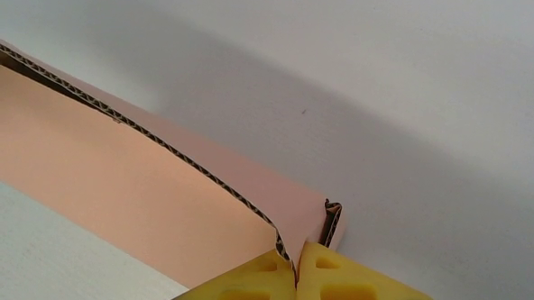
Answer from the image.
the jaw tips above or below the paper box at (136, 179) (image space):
below
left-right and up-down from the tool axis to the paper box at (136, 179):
0.095 metres left, 0.047 metres down
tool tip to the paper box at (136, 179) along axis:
0.111 metres
